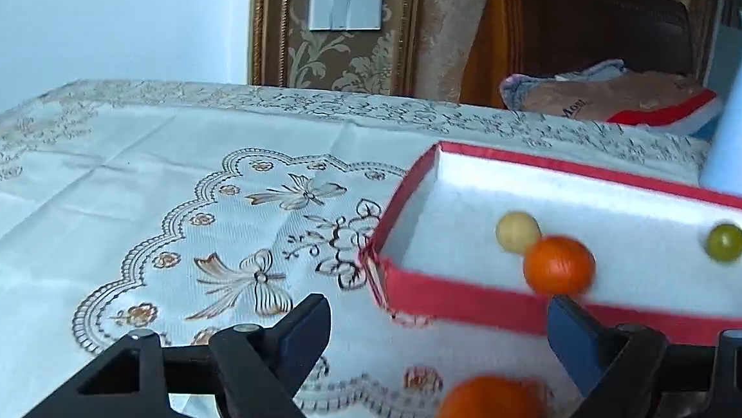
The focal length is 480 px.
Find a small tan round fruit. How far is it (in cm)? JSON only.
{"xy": [517, 230], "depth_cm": 31.6}
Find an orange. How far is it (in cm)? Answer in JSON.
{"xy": [556, 265], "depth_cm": 26.9}
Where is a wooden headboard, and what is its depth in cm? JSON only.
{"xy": [556, 12], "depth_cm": 140.6}
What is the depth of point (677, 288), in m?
0.301
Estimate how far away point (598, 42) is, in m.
1.630
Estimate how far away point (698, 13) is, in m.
2.661
